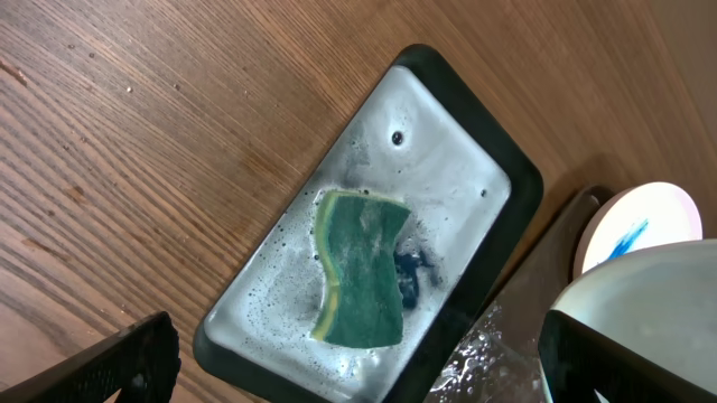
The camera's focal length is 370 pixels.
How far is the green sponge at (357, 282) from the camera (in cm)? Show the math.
True size ~ 11.4 cm
Endpoints: (354, 347), (363, 195)
Apparent size = sqrt((363 - 354)**2 + (347 - 195)**2) = 152 px
Depth = focal length * true size / apparent size = 370 * 11.4 / 152 = 27.8 cm
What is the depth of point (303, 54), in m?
0.271
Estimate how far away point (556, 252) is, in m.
0.396
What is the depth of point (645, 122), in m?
0.451
